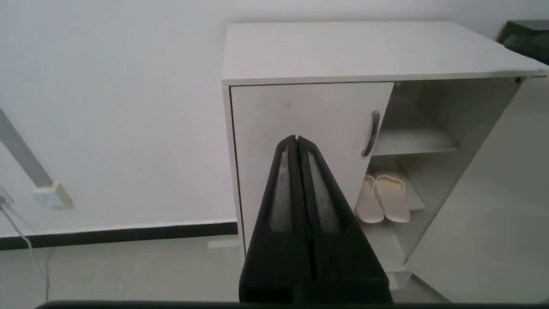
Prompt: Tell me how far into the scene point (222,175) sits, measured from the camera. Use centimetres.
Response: 85.2 cm.

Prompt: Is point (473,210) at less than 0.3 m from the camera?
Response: No.

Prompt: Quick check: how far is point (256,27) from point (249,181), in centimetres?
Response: 29.6 cm.

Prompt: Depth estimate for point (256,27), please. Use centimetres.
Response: 54.2 cm.

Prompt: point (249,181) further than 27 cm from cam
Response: Yes.

